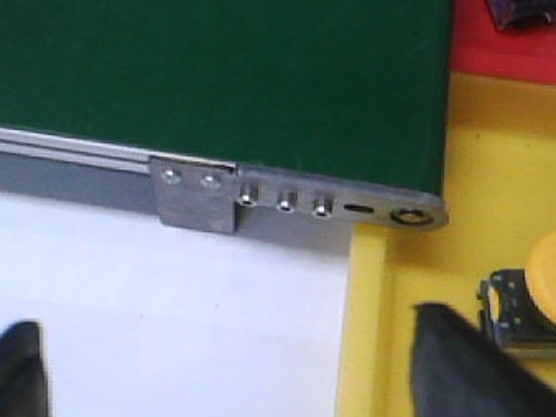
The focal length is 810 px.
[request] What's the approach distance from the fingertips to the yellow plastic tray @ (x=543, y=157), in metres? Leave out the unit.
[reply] 0.257
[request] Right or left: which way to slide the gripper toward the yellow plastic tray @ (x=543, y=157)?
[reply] right
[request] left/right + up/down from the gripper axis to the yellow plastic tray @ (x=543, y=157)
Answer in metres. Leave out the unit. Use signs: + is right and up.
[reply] [0.145, -0.063]
